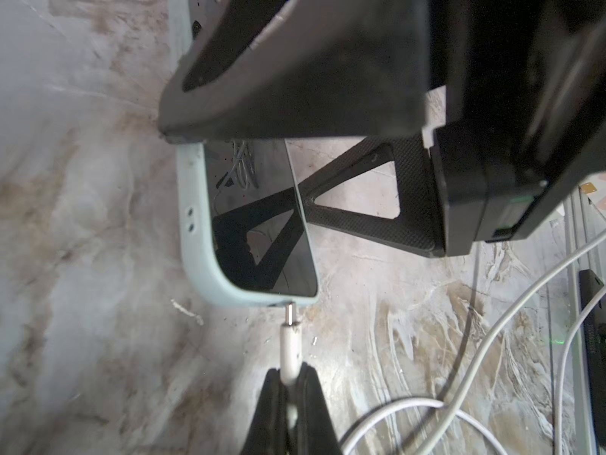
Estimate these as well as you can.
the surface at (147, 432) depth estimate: 4 inches
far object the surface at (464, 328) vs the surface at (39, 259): the surface at (464, 328)
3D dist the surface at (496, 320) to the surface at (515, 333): 1 inch
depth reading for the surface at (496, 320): 9 inches
